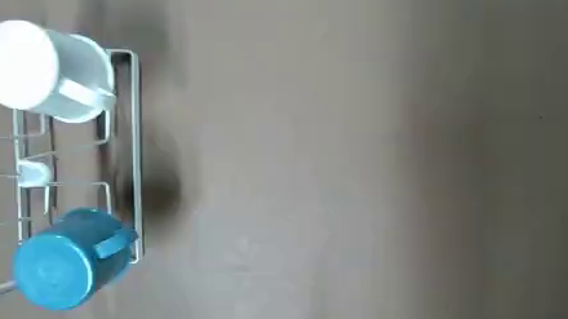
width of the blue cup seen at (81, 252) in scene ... 2.4 inches.
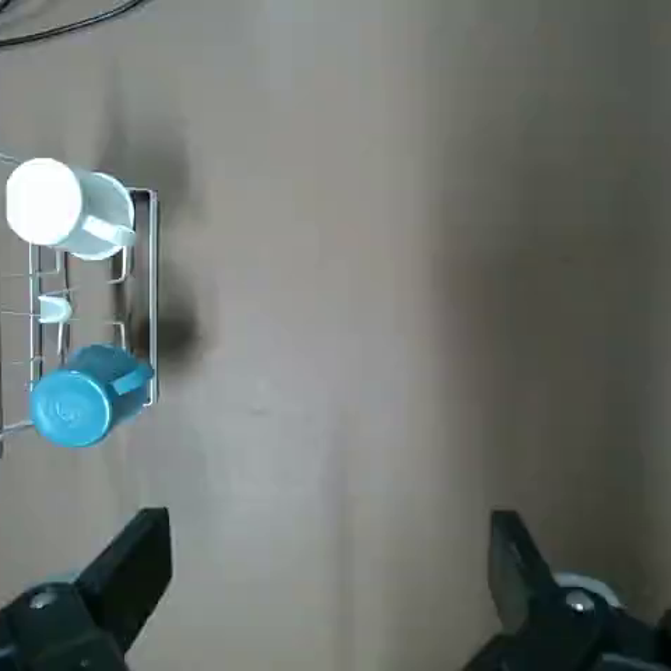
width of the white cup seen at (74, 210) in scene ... 2.4 inches.
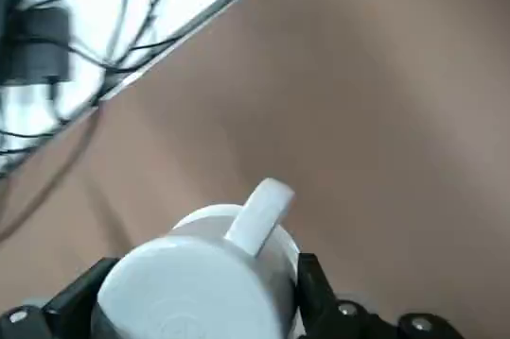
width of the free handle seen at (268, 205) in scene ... 0.5 inches.
